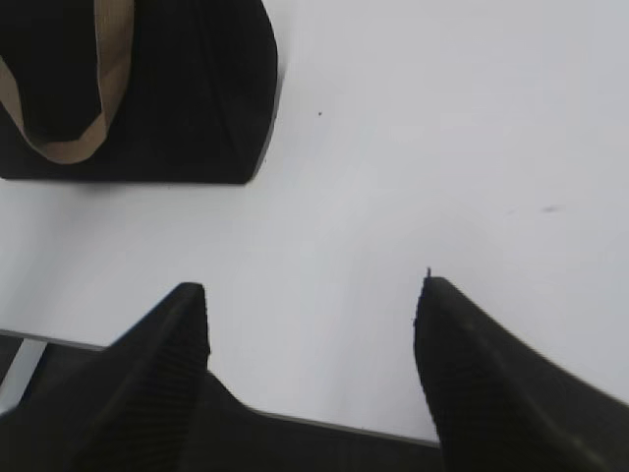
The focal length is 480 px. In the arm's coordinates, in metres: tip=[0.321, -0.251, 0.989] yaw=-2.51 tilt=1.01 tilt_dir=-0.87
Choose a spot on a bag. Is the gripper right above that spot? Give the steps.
Bag: pixel (188, 88)
Where the gripper would land: (344, 448)
Gap right in the picture ≈ -0.097 m
Gap up in the picture ≈ 0.223 m
Picture right, in the arm's axes = (cos(yaw), sin(yaw)) = (cos(-2.51), sin(-2.51)) = (-0.807, -0.590)
Picture up, in the arm's axes = (-sin(yaw), cos(yaw)) = (0.590, -0.807)
Move = gap right · picture right + gap up · picture up = -0.097 · (-0.807, -0.590) + 0.223 · (0.590, -0.807) = (0.210, -0.123) m
Target = tip + move = (0.321, -0.251) + (0.210, -0.123) = (0.531, -0.374) m
Length of the move = √(0.210² + (-0.123)²) = 0.243 m
Lined up (within 0.02 m)? 0.243 ≥ 0.02, so no
